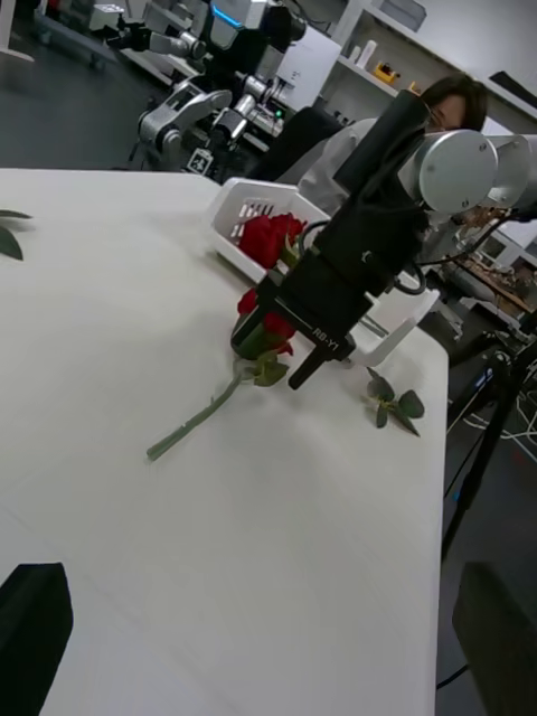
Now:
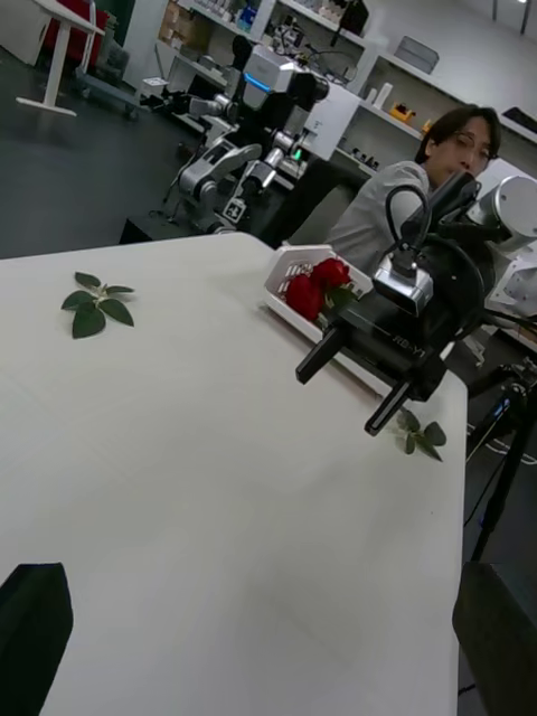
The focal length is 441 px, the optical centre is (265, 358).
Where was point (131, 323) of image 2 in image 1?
[19, 256]
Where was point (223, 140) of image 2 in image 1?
[188, 84]
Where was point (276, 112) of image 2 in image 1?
[248, 55]
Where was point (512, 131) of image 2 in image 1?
[499, 96]
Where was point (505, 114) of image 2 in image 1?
[491, 78]
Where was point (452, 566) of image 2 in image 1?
[428, 570]
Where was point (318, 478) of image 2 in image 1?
[258, 459]
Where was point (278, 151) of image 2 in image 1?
[249, 98]
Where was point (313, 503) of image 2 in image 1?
[248, 494]
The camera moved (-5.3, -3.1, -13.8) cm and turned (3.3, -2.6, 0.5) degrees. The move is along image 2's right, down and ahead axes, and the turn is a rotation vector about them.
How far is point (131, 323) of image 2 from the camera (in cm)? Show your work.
Same point in image 1: (19, 256)
Lens distortion: small
Without the rotation = (19, 256) rotated by (-3.3, 2.6, -0.5) degrees = (46, 286)
Disparity in x = 46 - 131 = -85 px
Pixels from centre = 46 - 265 = -219 px
Depth = (focal length * move right - pixels from centre * move ahead) / disparity = (441 * (-5.3) - (-219) * (-13.8)) / (-85) = (-2337.3 - 3022.2) / (-85) = -5359.5 / (-85) = 63.1 cm
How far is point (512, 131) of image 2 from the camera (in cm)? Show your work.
Same point in image 1: (499, 96)
Lens distortion: small
Without the rotation = (499, 96) rotated by (-3.3, 2.6, -0.5) degrees = (515, 121)
Disparity in y = 121 - 131 = -10 px
Pixels from centre = 121 - 358 = -237 px
Depth = (focal length * move down - pixels from centre * move ahead) / disparity = (441 * (-3.1) - (-237) * (-13.8)) / (-10) = (-1367.1 - 3270.6) / (-10) = -4637.7 / (-10) = 463.8 cm
